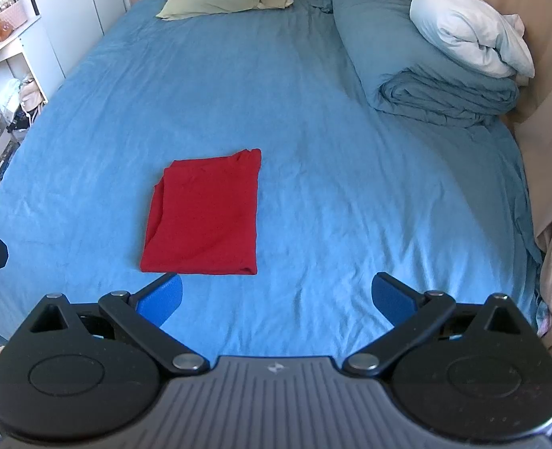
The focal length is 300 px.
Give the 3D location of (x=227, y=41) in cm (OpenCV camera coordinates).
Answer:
(-21.2, -79.5, 111.5)

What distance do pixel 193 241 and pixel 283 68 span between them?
0.75 meters

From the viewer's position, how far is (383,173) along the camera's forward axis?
0.72 meters

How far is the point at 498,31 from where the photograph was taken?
526 millimetres

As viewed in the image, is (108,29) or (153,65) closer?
(153,65)

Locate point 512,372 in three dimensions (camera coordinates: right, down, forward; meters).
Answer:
(0.053, 0.034, 0.045)

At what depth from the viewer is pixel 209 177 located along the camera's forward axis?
686 mm

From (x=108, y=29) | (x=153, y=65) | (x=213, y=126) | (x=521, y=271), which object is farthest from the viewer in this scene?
(x=108, y=29)

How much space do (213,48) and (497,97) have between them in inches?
43.52

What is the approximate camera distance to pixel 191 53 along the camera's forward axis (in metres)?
1.06

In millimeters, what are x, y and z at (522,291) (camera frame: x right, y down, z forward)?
(609, 170, 539)

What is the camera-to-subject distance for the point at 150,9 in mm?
1307

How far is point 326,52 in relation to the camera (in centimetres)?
106.3

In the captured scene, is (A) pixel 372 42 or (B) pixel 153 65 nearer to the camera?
(A) pixel 372 42

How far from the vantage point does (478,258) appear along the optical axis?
59.3 centimetres

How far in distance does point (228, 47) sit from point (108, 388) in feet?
4.29

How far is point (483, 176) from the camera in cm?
73.6

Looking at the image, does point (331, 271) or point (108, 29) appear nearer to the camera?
point (331, 271)

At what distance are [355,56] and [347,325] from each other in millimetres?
840

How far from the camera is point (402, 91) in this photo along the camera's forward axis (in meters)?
0.71

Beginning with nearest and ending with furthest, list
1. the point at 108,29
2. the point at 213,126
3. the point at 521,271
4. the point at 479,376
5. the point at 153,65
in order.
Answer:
the point at 479,376 < the point at 521,271 < the point at 213,126 < the point at 153,65 < the point at 108,29

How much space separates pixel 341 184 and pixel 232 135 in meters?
0.32

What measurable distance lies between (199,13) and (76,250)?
1.28 metres
